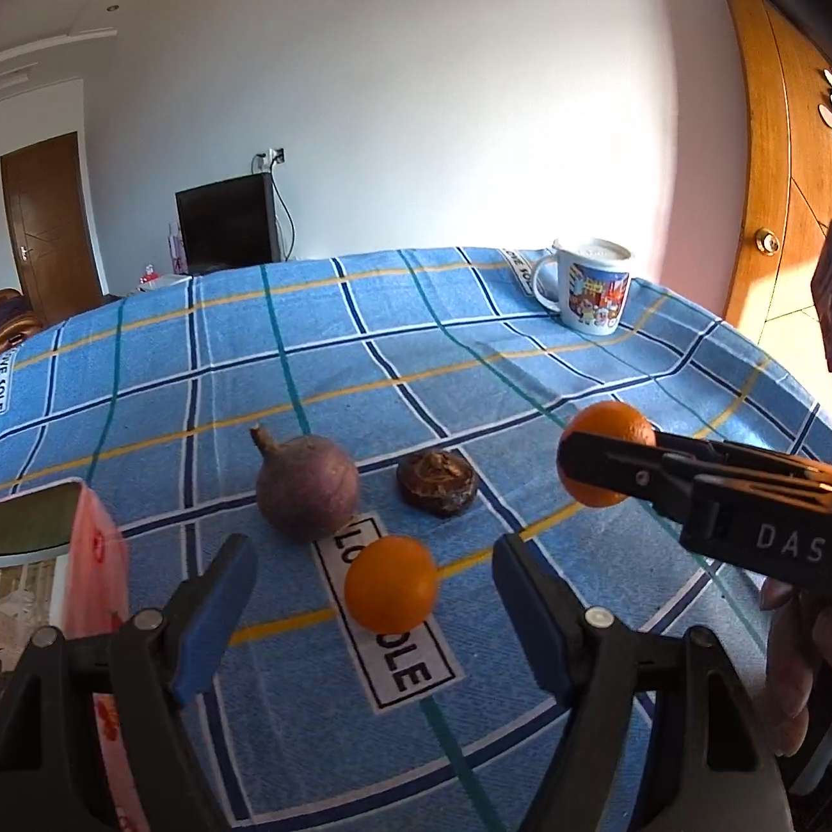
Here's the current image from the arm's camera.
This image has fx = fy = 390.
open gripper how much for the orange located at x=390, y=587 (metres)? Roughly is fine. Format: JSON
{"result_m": 0.03}

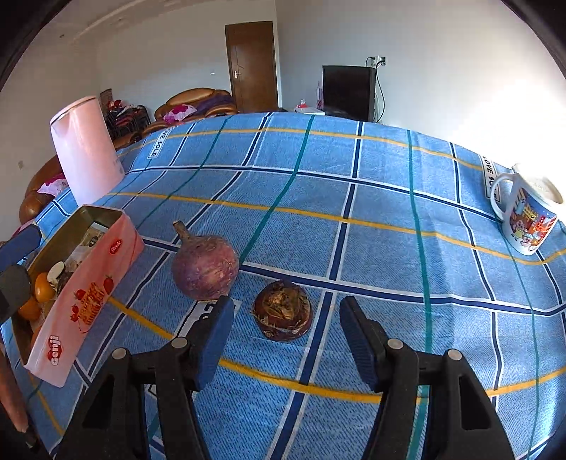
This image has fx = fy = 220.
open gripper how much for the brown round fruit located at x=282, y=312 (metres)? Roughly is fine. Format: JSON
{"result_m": 0.04}

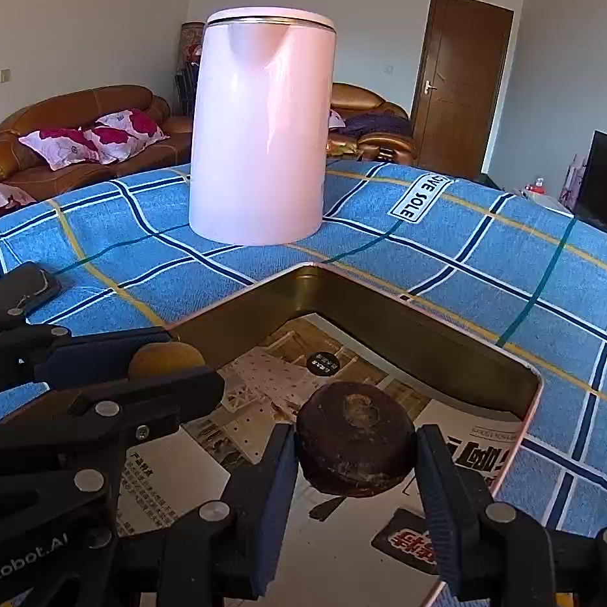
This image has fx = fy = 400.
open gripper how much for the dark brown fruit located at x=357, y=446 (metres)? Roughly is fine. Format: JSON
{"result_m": 0.03}

